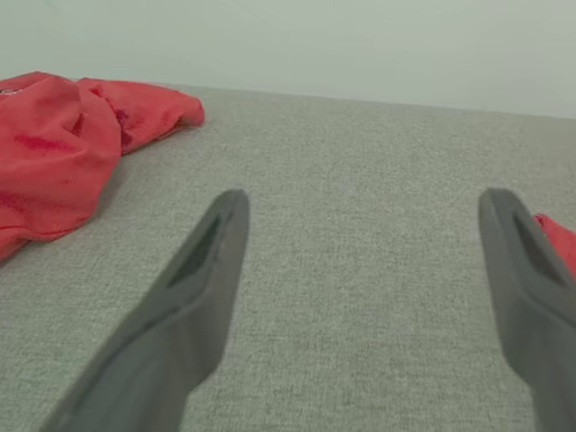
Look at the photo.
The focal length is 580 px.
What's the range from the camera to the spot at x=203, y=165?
About 34.0 centimeters

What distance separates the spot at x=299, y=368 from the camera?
About 22.1 centimeters

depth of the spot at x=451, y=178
About 32.6 centimeters

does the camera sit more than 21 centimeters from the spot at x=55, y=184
Yes

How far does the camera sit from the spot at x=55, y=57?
About 62.1 centimeters

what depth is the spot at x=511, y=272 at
About 8.7 centimeters

